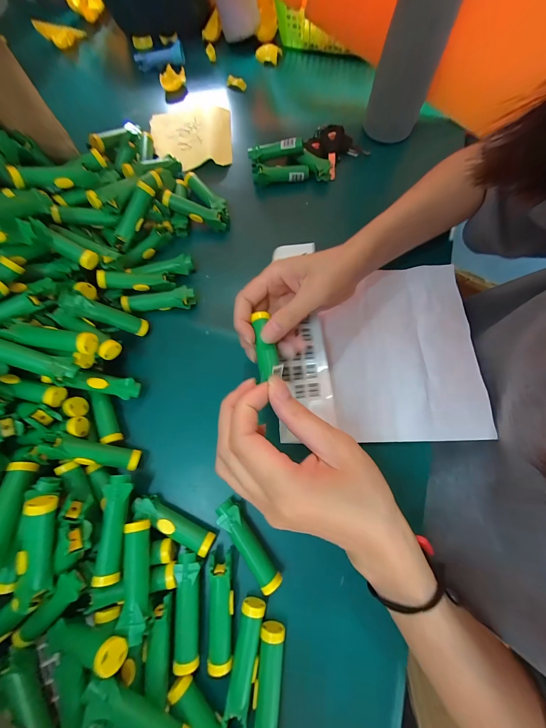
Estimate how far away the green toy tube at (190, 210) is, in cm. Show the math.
Opposite edges: (161, 198), (226, 225)
Actual size ≈ 9.1 cm
Size in the image = sqrt((226 - 161)^2 + (225 - 198)^2) = 70 px
Focal length ≈ 270 px
Distance = focal length * actual size / size in the image = 270 * 9.1 / 70 = 35.1 cm
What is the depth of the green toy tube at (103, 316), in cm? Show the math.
Opposite edges: (59, 296), (147, 332)
Actual size ≈ 9.9 cm
Size in the image = sqrt((147 - 59)^2 + (332 - 296)^2) = 95 px
Distance = focal length * actual size / size in the image = 270 * 9.9 / 95 = 28.1 cm
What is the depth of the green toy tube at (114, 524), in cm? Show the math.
Opposite edges: (120, 475), (104, 587)
Actual size ≈ 9.8 cm
Size in the image = sqrt((120 - 104)^2 + (587 - 475)^2) = 113 px
Distance = focal length * actual size / size in the image = 270 * 9.8 / 113 = 23.4 cm
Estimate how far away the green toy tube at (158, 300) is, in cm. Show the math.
Opposite edges: (120, 302), (196, 297)
Actual size ≈ 9.0 cm
Size in the image = sqrt((196 - 120)^2 + (302 - 297)^2) = 76 px
Distance = focal length * actual size / size in the image = 270 * 9.0 / 76 = 32.0 cm
